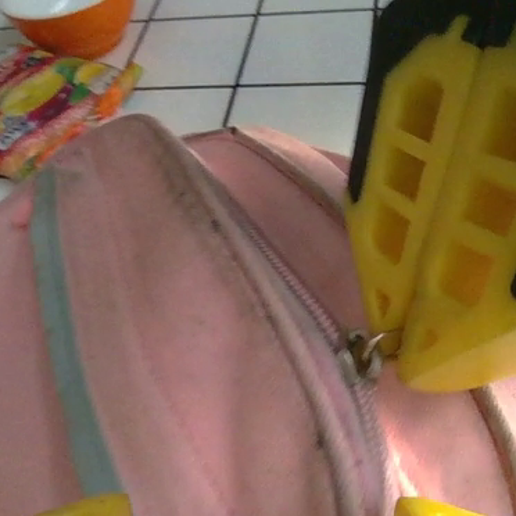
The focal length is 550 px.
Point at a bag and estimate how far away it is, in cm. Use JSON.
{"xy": [133, 329], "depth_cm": 13.3}
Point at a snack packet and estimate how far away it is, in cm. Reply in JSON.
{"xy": [28, 99], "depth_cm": 39.3}
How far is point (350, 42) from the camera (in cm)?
43.0
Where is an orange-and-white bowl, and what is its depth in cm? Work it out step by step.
Pixel: (71, 22)
Opposite edges: (13, 23), (126, 23)
Span in the image = 126 - 13 = 113 px
Real span: about 8.8 cm
Depth = focal length * real span / span in the image = 550 * 8.8 / 113 = 42.8 cm
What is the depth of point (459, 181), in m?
0.09
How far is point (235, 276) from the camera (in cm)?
12.2
